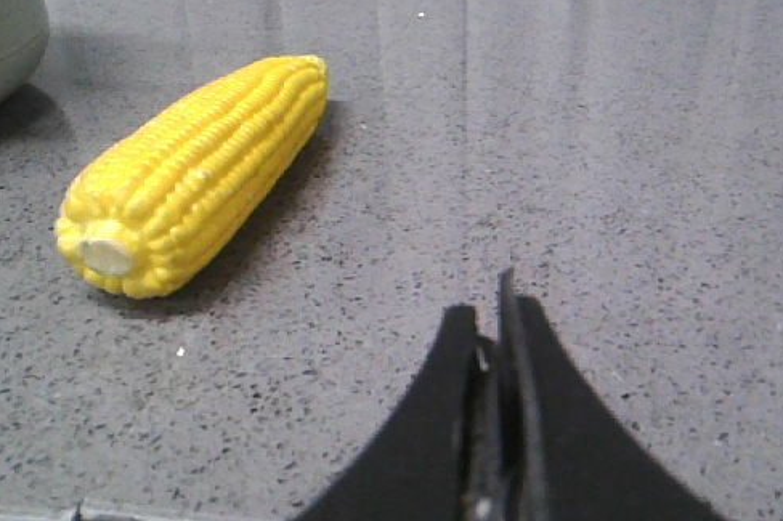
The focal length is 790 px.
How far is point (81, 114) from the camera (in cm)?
40.3
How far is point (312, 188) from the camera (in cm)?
33.9
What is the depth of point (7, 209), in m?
0.319
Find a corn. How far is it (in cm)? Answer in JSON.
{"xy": [158, 204], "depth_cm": 24.7}
